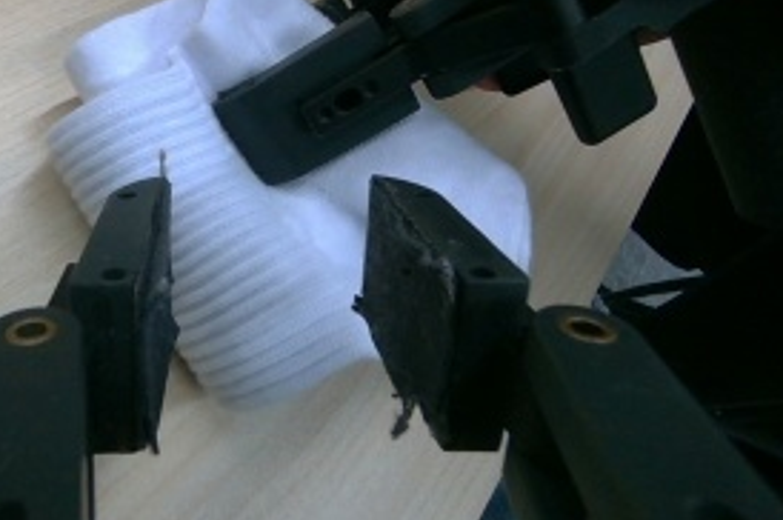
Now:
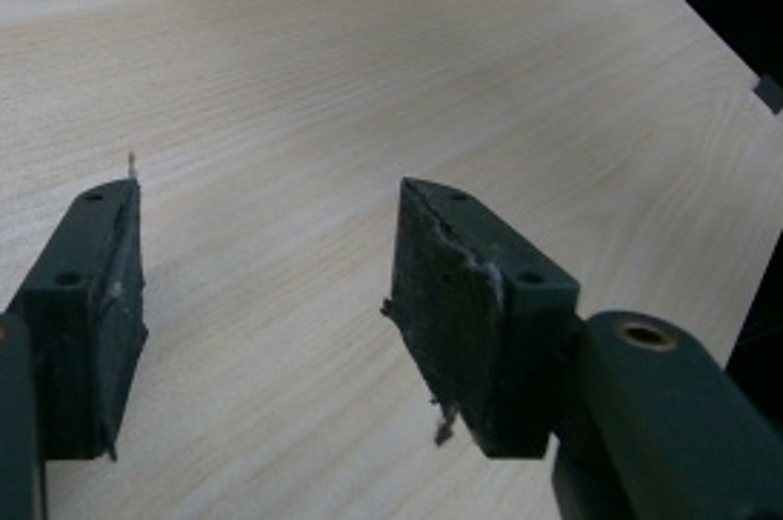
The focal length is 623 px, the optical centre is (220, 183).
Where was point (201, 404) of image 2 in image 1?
hidden
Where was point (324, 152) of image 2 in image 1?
hidden
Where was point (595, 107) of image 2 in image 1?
hidden
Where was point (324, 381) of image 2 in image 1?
hidden
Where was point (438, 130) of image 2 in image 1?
hidden
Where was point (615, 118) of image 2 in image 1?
hidden
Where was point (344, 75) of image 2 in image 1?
hidden
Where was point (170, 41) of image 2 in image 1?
out of view
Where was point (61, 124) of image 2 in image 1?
out of view
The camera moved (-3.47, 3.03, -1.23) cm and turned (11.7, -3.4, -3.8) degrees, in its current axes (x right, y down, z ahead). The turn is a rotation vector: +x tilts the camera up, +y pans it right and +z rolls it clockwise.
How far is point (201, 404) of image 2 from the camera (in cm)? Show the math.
Same point in image 1: hidden, so can't triangulate
Depth by eye: about 12.2 cm
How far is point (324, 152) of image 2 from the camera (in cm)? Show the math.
Same point in image 1: hidden, so can't triangulate
Depth by eye: about 17.9 cm
